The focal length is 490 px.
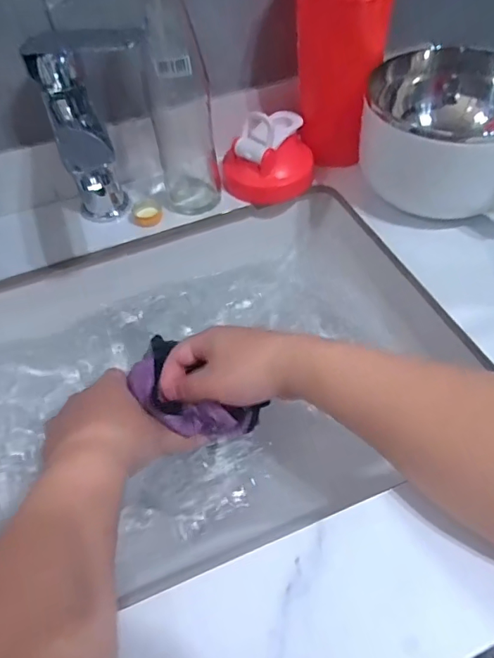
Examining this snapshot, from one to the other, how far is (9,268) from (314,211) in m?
0.310

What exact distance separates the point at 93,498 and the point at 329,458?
20.3 centimetres

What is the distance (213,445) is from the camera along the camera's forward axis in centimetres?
42.7

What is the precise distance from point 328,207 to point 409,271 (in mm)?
139

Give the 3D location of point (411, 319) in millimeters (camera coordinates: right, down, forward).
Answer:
(145, -8, 433)

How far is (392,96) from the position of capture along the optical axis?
434 millimetres

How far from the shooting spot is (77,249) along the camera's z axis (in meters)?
0.464

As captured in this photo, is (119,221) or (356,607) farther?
(119,221)

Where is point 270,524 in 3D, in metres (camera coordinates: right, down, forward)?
(0.018, 0.147, 0.371)

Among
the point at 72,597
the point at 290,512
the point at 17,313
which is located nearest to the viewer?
the point at 72,597

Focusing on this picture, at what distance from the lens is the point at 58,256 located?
0.459 m

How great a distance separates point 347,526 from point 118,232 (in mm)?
335

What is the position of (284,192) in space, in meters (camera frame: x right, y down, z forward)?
(0.038, -0.138, 0.500)

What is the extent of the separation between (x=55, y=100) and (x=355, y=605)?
0.418m

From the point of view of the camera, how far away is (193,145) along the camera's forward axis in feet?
1.599

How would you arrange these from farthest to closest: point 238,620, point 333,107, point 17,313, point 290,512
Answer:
point 17,313
point 333,107
point 290,512
point 238,620

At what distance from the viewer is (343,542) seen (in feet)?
0.945

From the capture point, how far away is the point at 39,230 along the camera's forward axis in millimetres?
484

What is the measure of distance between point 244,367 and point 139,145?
27.3 centimetres

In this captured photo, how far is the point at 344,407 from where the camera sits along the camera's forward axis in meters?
0.321

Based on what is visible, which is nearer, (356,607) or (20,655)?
(20,655)

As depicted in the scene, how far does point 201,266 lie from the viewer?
0.603m

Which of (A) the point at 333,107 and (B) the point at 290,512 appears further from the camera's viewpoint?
(A) the point at 333,107
